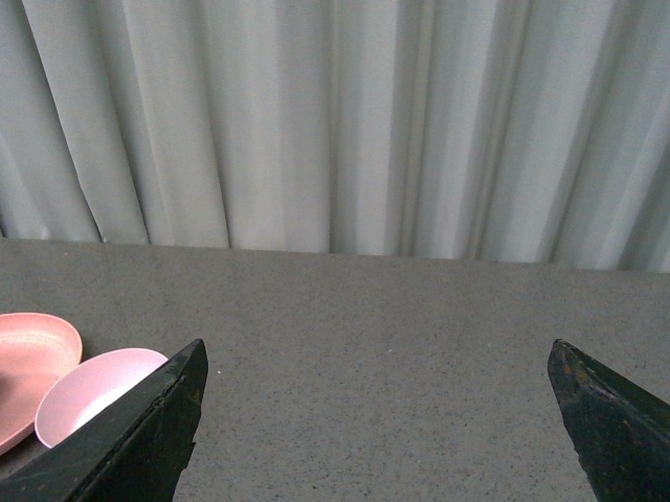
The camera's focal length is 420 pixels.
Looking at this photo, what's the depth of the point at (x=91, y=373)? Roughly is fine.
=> The depth is 0.43 metres.
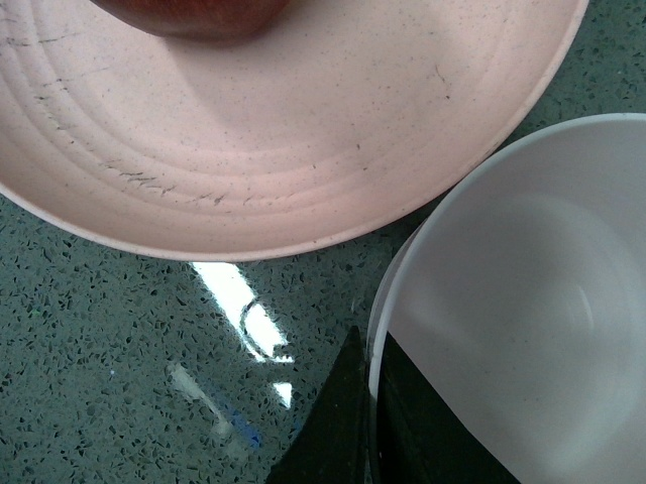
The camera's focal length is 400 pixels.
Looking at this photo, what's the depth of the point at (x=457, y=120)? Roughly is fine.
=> The depth is 0.13 metres.
